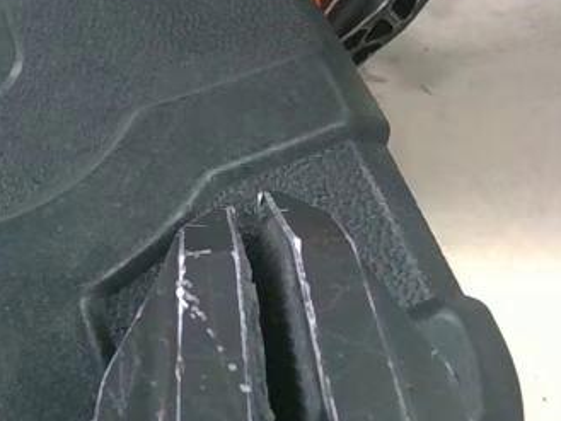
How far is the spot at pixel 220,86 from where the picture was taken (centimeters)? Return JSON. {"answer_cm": 13.5}
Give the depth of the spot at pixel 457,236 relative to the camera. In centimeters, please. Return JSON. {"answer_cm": 16.1}
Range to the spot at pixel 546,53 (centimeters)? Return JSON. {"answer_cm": 19.7}
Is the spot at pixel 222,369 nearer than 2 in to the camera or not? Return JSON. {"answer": false}
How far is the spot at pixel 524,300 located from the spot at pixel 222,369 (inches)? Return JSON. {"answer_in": 4.4}
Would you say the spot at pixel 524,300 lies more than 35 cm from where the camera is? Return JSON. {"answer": false}
